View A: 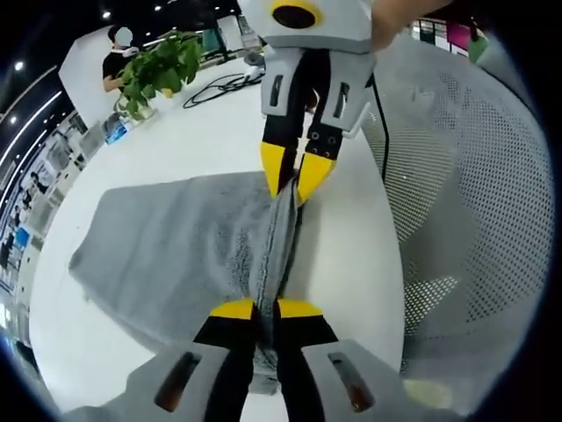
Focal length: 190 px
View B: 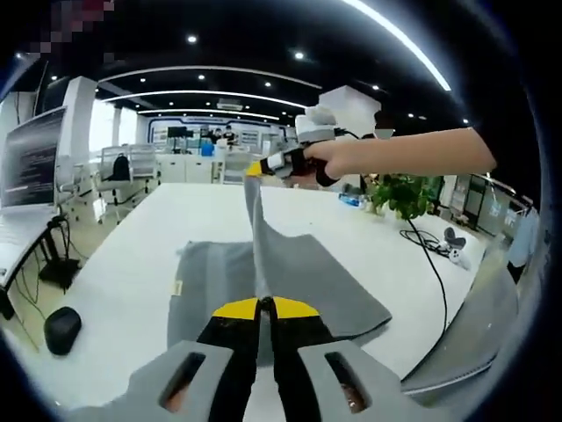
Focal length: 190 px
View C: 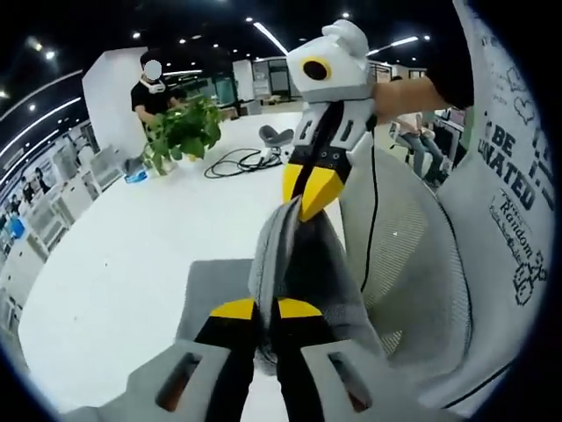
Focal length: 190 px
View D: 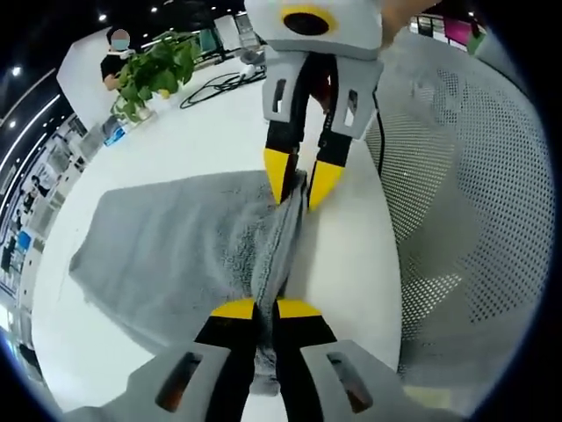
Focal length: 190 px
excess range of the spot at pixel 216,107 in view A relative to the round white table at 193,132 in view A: 0.061 m.
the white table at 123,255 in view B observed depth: 0.326 m.
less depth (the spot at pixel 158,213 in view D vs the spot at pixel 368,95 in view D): The spot at pixel 368,95 in view D.
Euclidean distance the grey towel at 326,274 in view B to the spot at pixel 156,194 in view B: 0.837 m.
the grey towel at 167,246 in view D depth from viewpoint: 0.153 m.
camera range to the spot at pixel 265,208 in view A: 0.161 m.
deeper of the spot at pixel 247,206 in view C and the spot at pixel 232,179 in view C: The spot at pixel 232,179 in view C.
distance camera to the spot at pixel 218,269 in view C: 0.338 m.
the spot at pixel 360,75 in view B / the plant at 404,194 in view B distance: 3.340 m.
